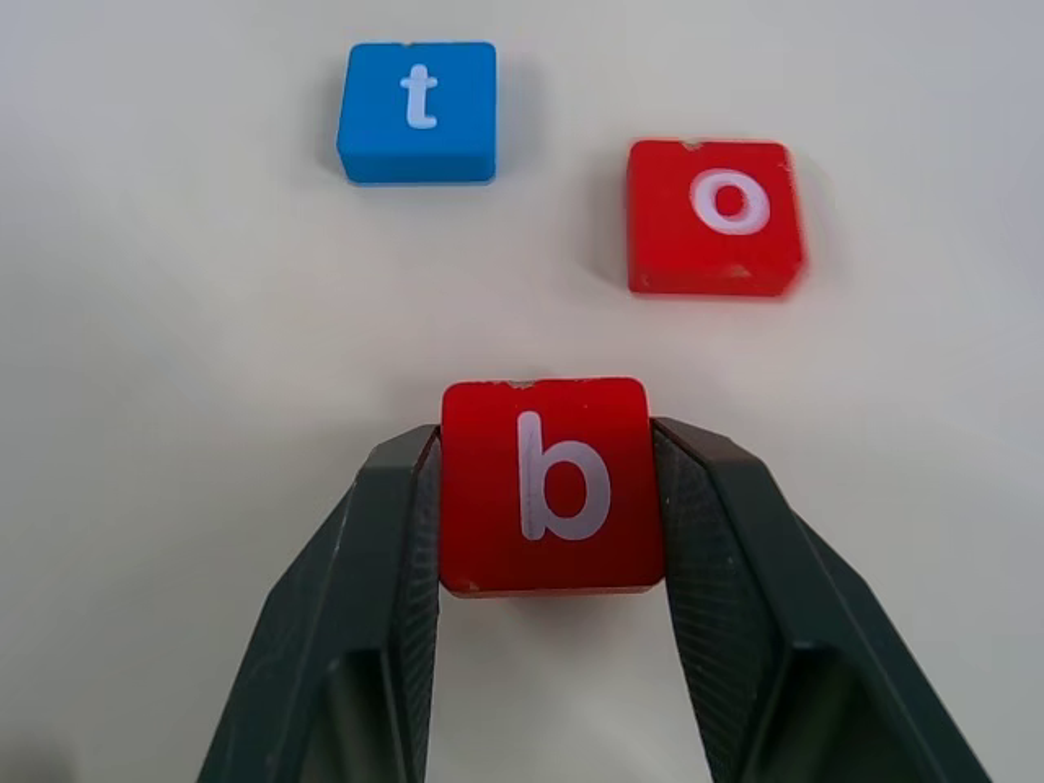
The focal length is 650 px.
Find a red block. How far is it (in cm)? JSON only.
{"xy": [548, 472], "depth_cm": 9.6}
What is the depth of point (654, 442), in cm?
9.6
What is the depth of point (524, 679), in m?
0.104
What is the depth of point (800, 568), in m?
0.063
